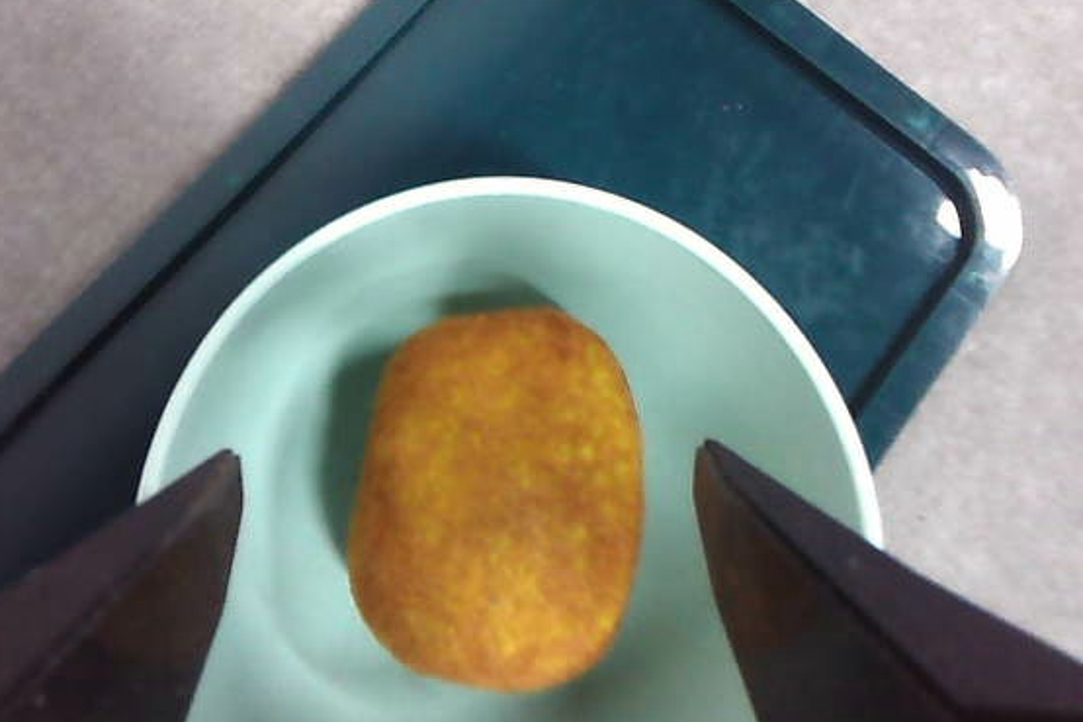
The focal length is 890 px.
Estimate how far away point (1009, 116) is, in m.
0.237
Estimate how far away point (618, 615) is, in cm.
16.1
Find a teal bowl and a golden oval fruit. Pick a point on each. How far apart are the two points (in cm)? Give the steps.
Teal bowl: pixel (225, 376), depth ≈ 15.4 cm
Golden oval fruit: pixel (497, 497), depth ≈ 15.5 cm
Offset in the image plane ≈ 5.2 cm
Depth offset = 15.5 − 15.4 = 0.1 cm
Straight-line distance = √(offset in the image plane² + depth offset²) = √(5.2² + 0.1²) = 5.2 cm
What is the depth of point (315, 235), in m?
0.153
